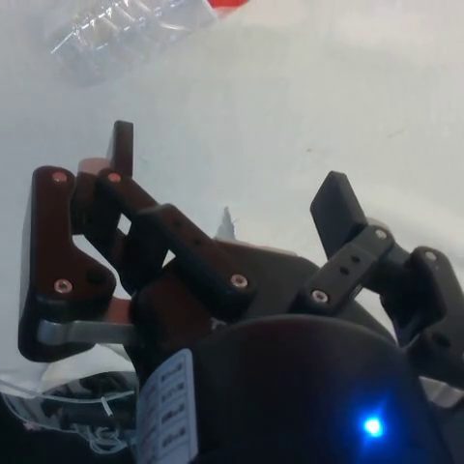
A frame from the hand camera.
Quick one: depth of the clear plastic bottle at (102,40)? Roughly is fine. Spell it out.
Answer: four hundred forty-nine millimetres
